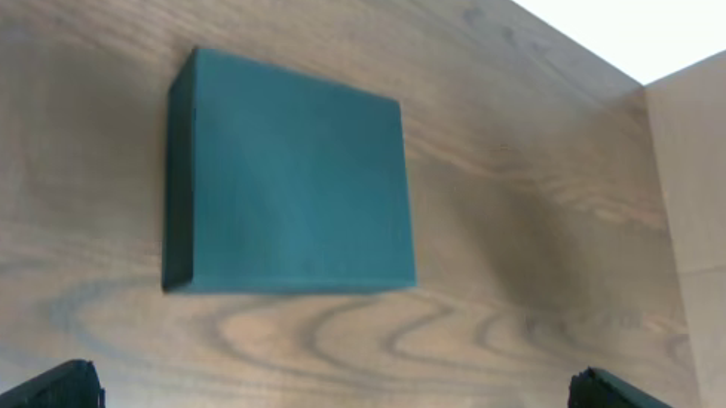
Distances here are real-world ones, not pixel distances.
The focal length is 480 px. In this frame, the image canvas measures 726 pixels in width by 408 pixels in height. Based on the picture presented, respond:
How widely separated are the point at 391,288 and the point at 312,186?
0.121 m

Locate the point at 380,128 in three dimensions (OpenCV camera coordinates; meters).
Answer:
(0.015, -0.070, 0.453)

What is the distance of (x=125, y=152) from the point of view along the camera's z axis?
0.389m

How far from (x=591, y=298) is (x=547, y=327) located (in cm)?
12.8

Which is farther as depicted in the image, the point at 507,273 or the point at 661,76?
the point at 661,76

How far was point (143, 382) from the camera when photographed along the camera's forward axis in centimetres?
35.2

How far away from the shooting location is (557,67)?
2.825 ft

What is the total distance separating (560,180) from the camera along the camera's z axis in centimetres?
77.5

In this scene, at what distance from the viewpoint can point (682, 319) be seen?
2.962 feet

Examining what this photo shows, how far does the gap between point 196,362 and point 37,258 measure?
0.465ft

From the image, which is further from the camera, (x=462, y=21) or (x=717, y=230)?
(x=717, y=230)

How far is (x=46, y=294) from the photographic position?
1.081 ft

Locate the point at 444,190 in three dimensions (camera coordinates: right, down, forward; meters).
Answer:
(0.100, -0.016, 0.609)

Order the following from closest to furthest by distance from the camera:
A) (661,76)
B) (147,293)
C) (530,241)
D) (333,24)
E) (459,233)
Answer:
(147,293) < (333,24) < (459,233) < (530,241) < (661,76)

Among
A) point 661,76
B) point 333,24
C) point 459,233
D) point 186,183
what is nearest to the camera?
point 186,183

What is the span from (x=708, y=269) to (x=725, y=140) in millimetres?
243

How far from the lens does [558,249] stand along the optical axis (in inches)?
28.52

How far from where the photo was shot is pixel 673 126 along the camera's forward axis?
1.004 metres

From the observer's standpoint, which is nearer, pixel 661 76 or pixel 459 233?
pixel 459 233

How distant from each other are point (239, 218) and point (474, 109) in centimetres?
44.5

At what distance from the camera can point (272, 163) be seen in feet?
1.224

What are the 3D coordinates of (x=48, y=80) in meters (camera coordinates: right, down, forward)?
(-0.248, -0.097, 0.367)

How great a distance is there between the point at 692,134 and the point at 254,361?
0.969m
